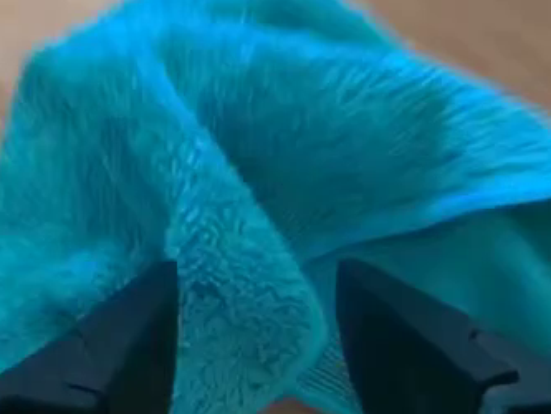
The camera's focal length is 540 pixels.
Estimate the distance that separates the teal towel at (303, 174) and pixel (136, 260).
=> 47 mm
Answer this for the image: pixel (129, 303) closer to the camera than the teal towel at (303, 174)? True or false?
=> True
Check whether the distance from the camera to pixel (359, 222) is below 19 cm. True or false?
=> True
